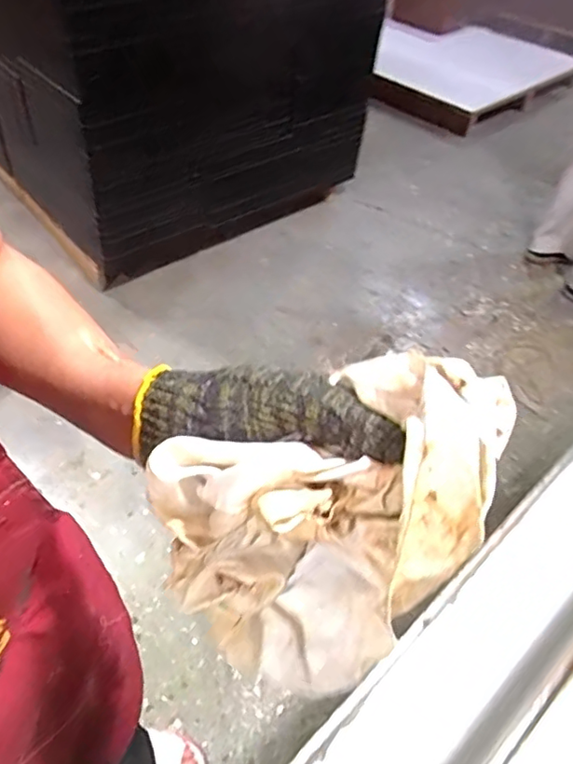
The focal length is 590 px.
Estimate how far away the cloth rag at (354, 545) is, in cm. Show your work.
Endpoints: (147, 491), (496, 491)
Physical span: about 17.3 cm
Span in pixels = 496 - 147 = 349 px
Depth = focal length * physical span / span in pixels = 590 * 17.3 / 349 = 29.2 cm
